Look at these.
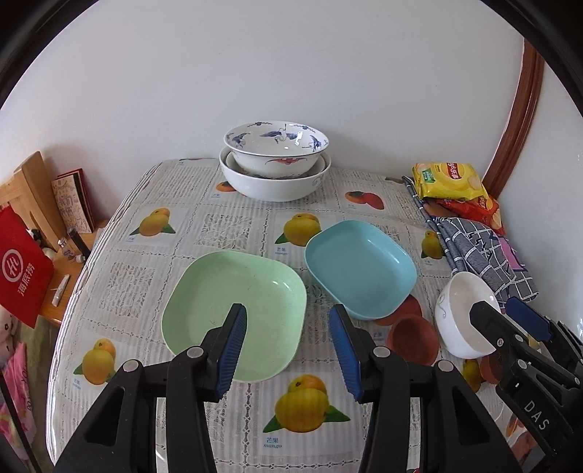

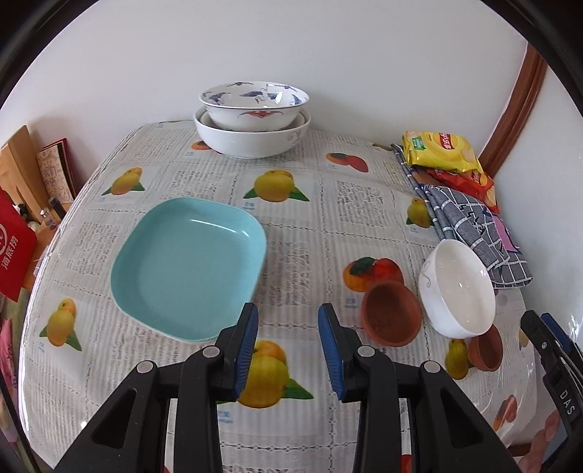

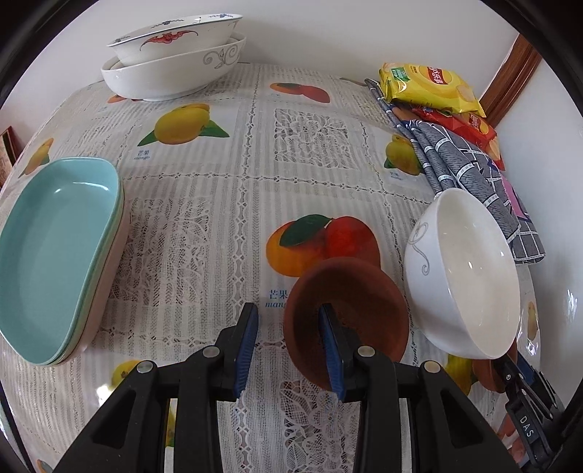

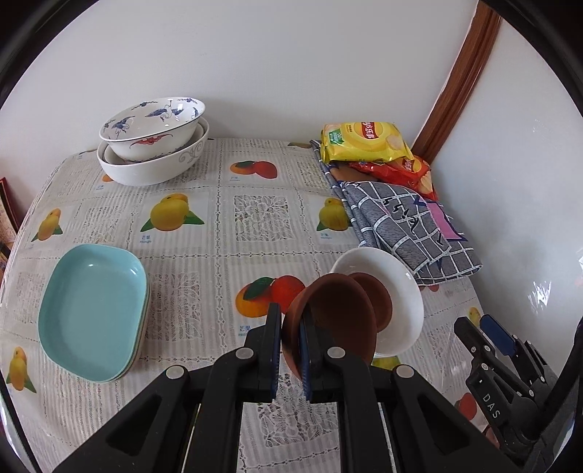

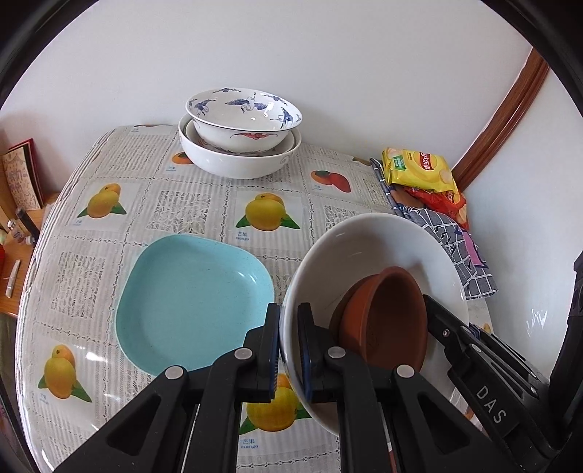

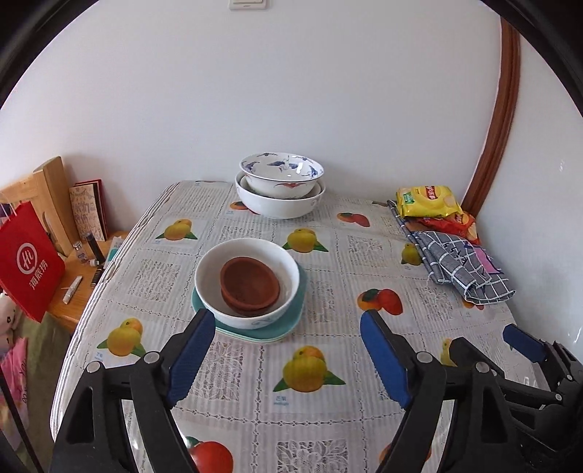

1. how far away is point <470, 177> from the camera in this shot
22.2 inches
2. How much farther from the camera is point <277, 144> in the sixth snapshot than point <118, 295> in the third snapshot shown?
16.3 inches
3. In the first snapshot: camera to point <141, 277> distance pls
10.2 inches
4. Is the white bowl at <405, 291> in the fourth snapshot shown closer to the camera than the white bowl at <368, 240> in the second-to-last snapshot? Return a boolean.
false
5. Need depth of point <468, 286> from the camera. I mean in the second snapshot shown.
8.9 inches
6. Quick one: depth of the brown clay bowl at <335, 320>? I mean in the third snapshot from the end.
5.5 inches
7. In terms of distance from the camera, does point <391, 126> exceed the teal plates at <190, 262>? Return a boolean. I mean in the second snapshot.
true
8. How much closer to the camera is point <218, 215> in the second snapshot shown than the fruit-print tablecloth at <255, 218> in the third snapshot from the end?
2.9 inches
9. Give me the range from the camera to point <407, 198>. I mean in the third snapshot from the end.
13.9 inches
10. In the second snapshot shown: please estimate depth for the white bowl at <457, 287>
9.3 inches
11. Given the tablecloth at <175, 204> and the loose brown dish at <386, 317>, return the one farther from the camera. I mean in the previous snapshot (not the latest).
the tablecloth
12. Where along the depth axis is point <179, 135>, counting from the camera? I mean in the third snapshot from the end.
10.1 inches
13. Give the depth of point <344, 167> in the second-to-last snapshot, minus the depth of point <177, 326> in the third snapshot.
13.1 inches
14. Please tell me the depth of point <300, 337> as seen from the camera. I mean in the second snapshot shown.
8.0 inches
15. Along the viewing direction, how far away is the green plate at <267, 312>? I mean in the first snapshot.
9.7 inches
